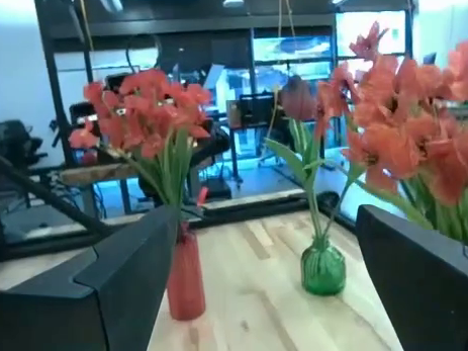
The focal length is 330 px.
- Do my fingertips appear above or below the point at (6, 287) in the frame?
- Above.
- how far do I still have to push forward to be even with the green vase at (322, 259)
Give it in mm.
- 297mm.
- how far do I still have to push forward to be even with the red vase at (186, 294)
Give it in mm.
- 257mm.
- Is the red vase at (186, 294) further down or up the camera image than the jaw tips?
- Down.
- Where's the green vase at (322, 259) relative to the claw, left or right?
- Right.
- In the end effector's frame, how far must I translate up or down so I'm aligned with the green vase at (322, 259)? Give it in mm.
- 237mm down.
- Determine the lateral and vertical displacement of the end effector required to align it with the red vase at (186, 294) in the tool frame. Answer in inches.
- 3.5in left; 10.5in down.
